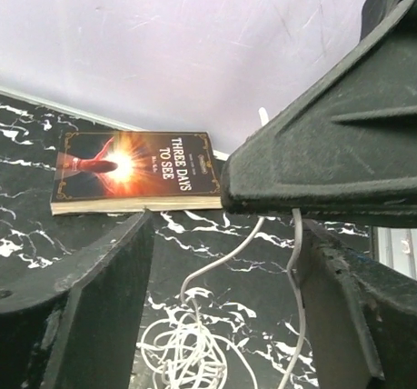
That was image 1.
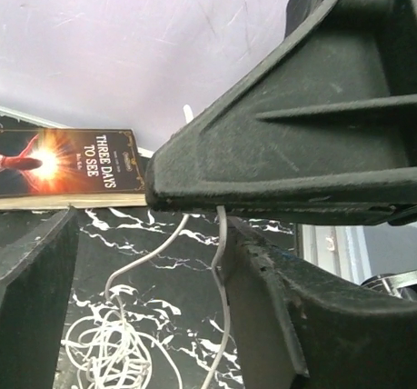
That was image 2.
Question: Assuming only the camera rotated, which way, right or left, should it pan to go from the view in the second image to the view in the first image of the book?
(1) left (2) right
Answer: 1

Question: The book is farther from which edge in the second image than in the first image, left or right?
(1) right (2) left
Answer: 1

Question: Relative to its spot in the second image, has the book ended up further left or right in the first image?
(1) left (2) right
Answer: 2

